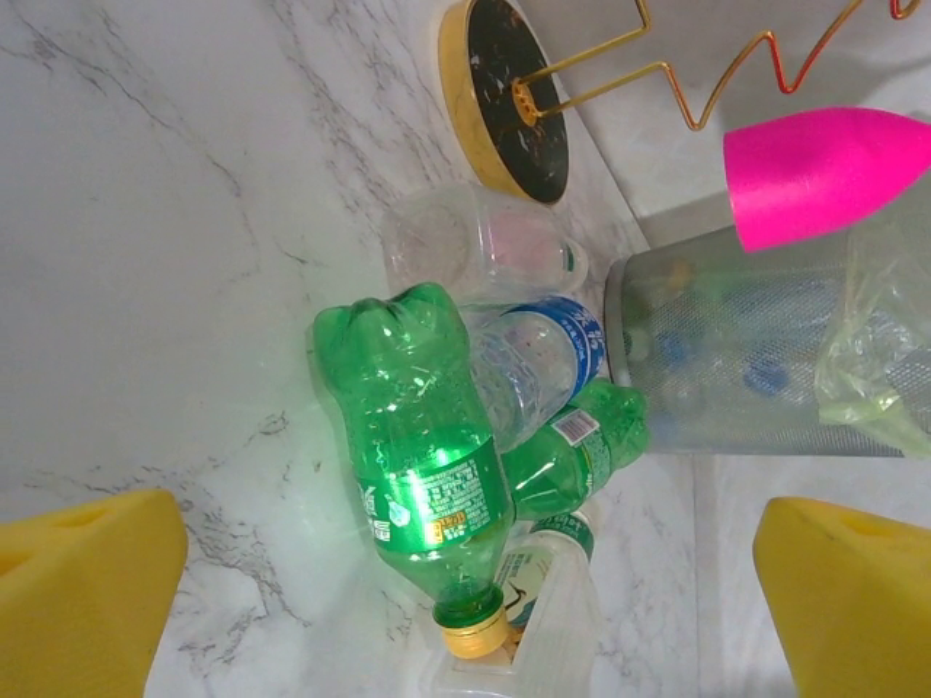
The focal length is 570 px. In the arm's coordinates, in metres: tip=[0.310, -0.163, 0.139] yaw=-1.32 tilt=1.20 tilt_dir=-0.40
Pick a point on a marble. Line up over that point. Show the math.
Marble: pixel (208, 153)
Where the gripper would land: (94, 519)
Error right in the image ≈ 0.012 m
Error up in the image ≈ 0.132 m
Image right, in the arm's axes = (cos(yaw), sin(yaw)) = (cos(-1.32), sin(-1.32)) = (0.248, -0.969)
Image up, in the arm's axes = (-sin(yaw), cos(yaw)) = (0.969, 0.248)
Move = error right · image right + error up · image up = 0.012 · (0.248, -0.969) + 0.132 · (0.969, 0.248) = (0.131, 0.021) m
Target = tip + move = (0.310, -0.163) + (0.131, 0.021) = (0.441, -0.142) m
Length of the move = √(0.131² + 0.021²) = 0.133 m
Lined up to begin with (within 0.02 m)? 0.133 ≥ 0.02, so no
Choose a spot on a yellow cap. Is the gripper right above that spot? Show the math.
Yellow cap: pixel (476, 640)
Where the gripper would land: (94, 519)
Error right in the image ≈ 0.144 m
Error up in the image ≈ -0.045 m
Image right, in the arm's axes = (cos(yaw), sin(yaw)) = (cos(-1.32), sin(-1.32)) = (0.248, -0.969)
Image up, in the arm's axes = (-sin(yaw), cos(yaw)) = (0.969, 0.248)
Move = error right · image right + error up · image up = 0.144 · (0.248, -0.969) + (-0.045) · (0.969, 0.248) = (-0.008, -0.151) m
Target = tip + move = (0.310, -0.163) + (-0.008, -0.151) = (0.302, -0.314) m
Length of the move = √((-0.008)² + (-0.151)²) = 0.151 m
Lined up (within 0.02 m)? 0.151 ≥ 0.02, so no
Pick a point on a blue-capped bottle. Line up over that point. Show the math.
Blue-capped bottle: pixel (538, 352)
Where the gripper would land: (94, 519)
Error right in the image ≈ 0.170 m
Error up in the image ≈ 0.088 m
Image right, in the arm's axes = (cos(yaw), sin(yaw)) = (cos(-1.32), sin(-1.32)) = (0.248, -0.969)
Image up, in the arm's axes = (-sin(yaw), cos(yaw)) = (0.969, 0.248)
Move = error right · image right + error up · image up = 0.170 · (0.248, -0.969) + 0.088 · (0.969, 0.248) = (0.127, -0.143) m
Target = tip + move = (0.310, -0.163) + (0.127, -0.143) = (0.437, -0.306) m
Length of the move = √(0.127² + (-0.143)²) = 0.191 m
Lined up to begin with (within 0.02 m)? 0.191 ≥ 0.02, so no
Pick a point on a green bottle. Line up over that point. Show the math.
Green bottle: pixel (393, 356)
Where the gripper would land: (94, 519)
Error right in the image ≈ 0.074 m
Error up in the image ≈ 0.062 m
Image right, in the arm's axes = (cos(yaw), sin(yaw)) = (cos(-1.32), sin(-1.32)) = (0.248, -0.969)
Image up, in the arm's axes = (-sin(yaw), cos(yaw)) = (0.969, 0.248)
Move = error right · image right + error up · image up = 0.074 · (0.248, -0.969) + 0.062 · (0.969, 0.248) = (0.078, -0.056) m
Target = tip + move = (0.310, -0.163) + (0.078, -0.056) = (0.388, -0.219) m
Length of the move = √(0.078² + (-0.056)²) = 0.096 m
Lined up to begin with (within 0.02 m)? 0.096 ≥ 0.02, so no
